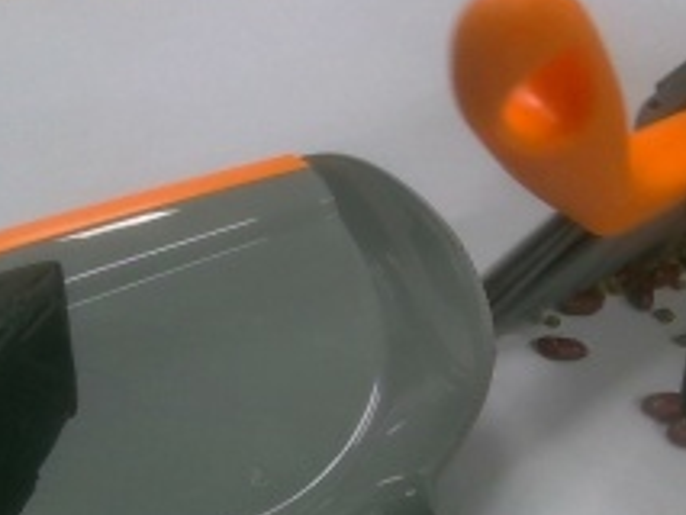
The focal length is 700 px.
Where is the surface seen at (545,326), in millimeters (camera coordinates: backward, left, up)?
(-234, -66, -23)

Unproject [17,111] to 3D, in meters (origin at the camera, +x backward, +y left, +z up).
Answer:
(-0.274, 0.132, 0.060)

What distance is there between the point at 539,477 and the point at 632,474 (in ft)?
0.09

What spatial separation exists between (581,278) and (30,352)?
18.7cm

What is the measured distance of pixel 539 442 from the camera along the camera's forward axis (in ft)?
0.65

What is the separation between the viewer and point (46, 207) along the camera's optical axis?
0.768ft

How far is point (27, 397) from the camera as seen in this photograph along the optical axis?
0.08 metres

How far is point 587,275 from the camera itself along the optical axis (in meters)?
0.23

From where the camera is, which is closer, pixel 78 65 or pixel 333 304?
pixel 333 304

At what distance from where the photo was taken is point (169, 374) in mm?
192

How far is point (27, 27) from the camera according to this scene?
1.066 ft

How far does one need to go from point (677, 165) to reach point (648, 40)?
289 mm

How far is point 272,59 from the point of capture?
0.34 metres

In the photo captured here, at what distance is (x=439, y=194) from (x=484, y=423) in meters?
0.11

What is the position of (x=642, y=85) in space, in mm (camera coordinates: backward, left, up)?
(-385, -162, 94)

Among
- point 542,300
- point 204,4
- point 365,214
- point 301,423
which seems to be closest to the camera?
point 301,423

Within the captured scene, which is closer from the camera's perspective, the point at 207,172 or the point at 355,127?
the point at 207,172

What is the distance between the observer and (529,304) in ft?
0.72

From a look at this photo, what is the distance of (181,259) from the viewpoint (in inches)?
8.86

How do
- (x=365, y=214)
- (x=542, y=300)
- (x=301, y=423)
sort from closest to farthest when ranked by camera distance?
(x=301, y=423), (x=542, y=300), (x=365, y=214)

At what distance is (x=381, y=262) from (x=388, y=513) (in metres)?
0.11

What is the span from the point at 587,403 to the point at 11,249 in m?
0.18
